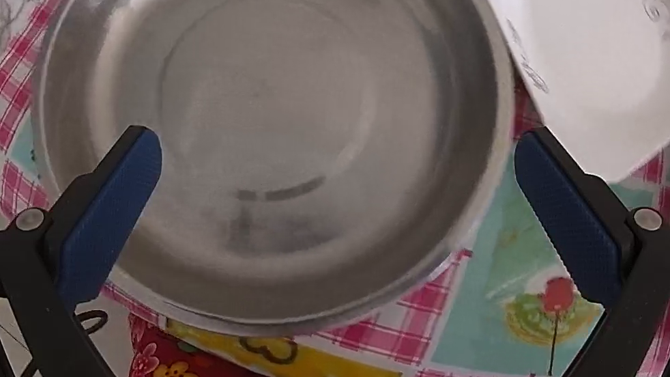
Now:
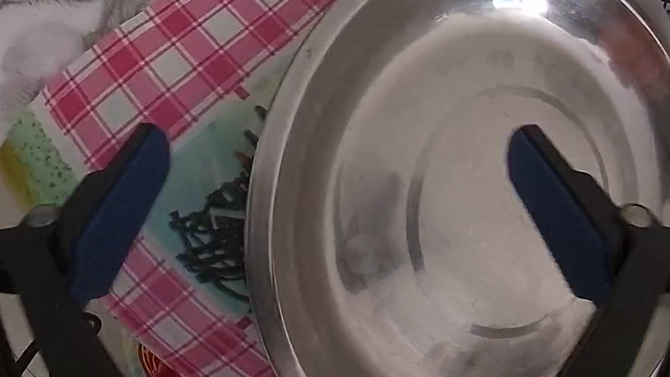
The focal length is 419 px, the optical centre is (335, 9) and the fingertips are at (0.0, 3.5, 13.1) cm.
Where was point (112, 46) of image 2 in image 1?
out of view
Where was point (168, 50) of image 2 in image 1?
[19, 64]
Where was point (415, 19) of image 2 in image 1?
out of view
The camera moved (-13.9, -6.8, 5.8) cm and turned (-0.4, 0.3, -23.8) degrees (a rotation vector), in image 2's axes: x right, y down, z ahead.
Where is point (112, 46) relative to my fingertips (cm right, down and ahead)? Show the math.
Same point in image 1: out of view, so can't triangulate
Estimated depth ≈ 15.1 cm
Right of the camera ≈ -8.9 cm
Down from the camera ≈ 1.5 cm
Offset = (right, down, depth) - fingertips = (-8.9, 1.5, 15.1) - (0.0, 3.5, 13.1) = (-8.9, -2.0, 2.0) cm
Would the fingertips close on that exact spot? no
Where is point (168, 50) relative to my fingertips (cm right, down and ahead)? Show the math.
Same point in image 1: (19, 64)
Lens distortion: too large to triangulate
Estimated depth ≈ 15.4 cm
Right of the camera ≈ -6.5 cm
Down from the camera ≈ 1.6 cm
Offset = (right, down, depth) - fingertips = (-6.5, 1.6, 15.4) - (0.0, 3.5, 13.1) = (-6.5, -1.9, 2.3) cm
Would the fingertips close on that exact spot? no
